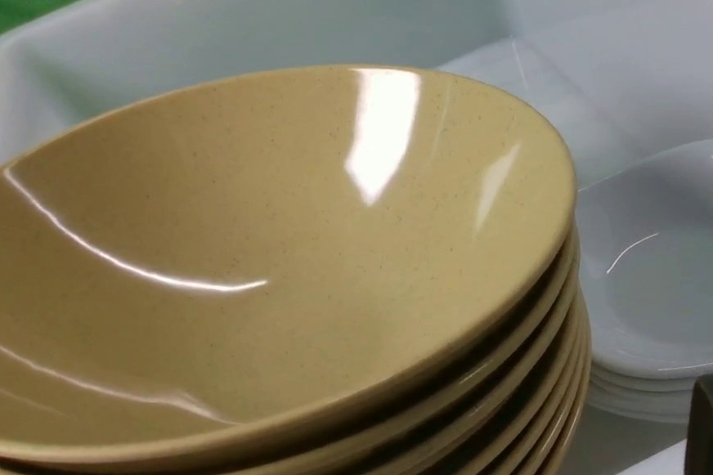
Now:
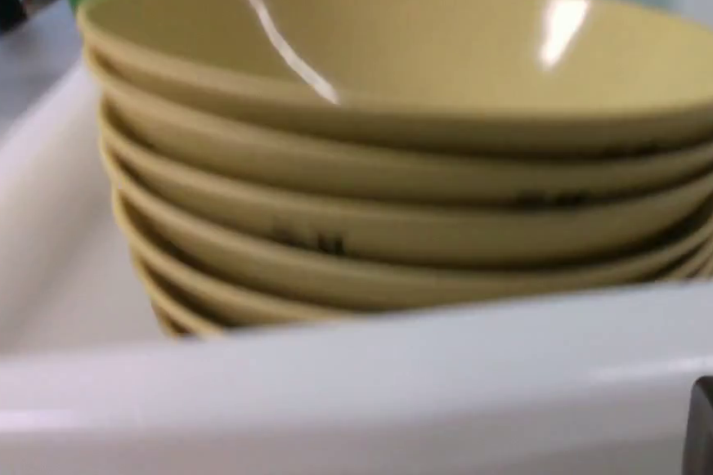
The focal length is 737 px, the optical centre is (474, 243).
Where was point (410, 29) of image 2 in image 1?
[245, 197]
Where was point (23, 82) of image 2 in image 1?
out of view
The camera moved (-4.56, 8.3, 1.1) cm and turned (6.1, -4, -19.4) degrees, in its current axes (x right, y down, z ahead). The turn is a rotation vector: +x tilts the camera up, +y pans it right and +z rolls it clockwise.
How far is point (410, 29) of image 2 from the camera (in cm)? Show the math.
Match in image 1: (245, 197)
Lens distortion: small
With the camera's turn undone = (245, 197) rotated by (-6.1, 4, 19.4) degrees = (315, 211)
Shift in y = 211 - 29 = 182 px
Pixels from centre = 211 - 243 = -32 px
Depth = (focal length × move down - pixels from centre × move ahead) / shift = (737 × 8.3 - (-32) × 1.1) / 182 = (6117.1 - (-35.2)) / 182 = 6152.3 / 182 = 33.8 cm
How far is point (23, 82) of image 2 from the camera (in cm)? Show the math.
Match in image 1: out of view, so can't triangulate
Depth by eye ≈ 60.2 cm
